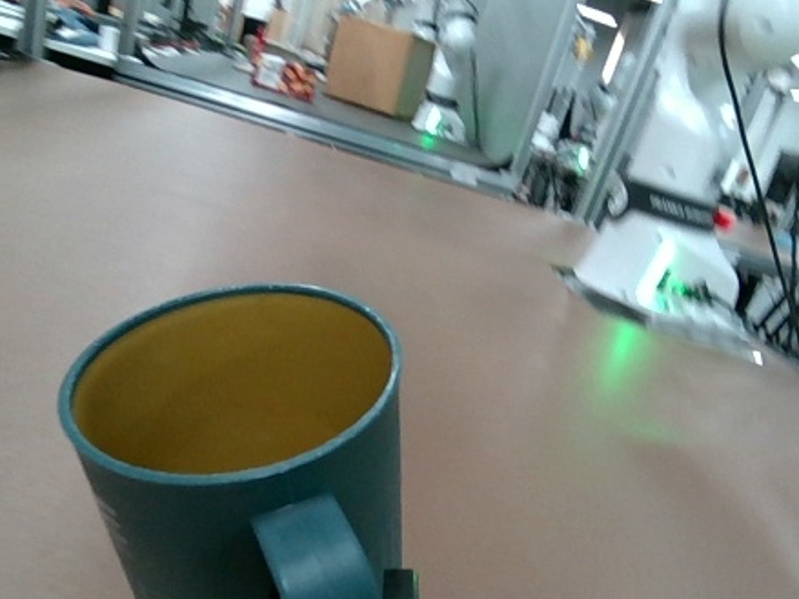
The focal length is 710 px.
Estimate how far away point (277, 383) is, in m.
0.194
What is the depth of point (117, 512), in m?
0.140
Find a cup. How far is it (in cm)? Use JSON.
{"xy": [233, 405], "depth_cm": 19.1}
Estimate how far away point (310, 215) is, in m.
0.831
